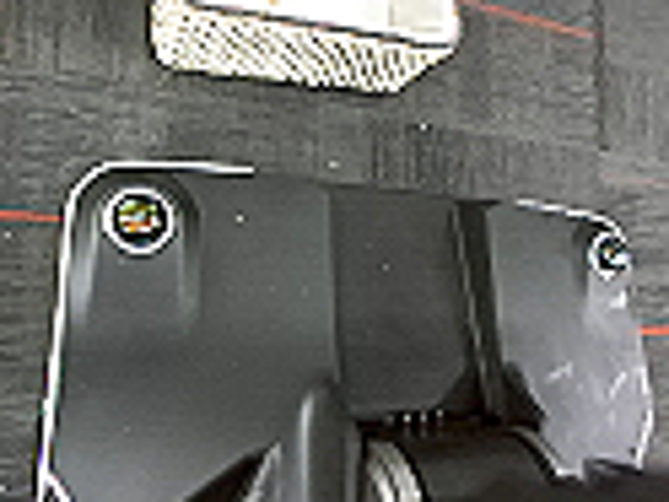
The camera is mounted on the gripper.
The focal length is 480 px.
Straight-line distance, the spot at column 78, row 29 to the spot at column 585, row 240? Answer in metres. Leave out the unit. 0.711
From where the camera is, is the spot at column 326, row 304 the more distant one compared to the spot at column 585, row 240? No
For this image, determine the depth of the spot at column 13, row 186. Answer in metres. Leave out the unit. 0.603
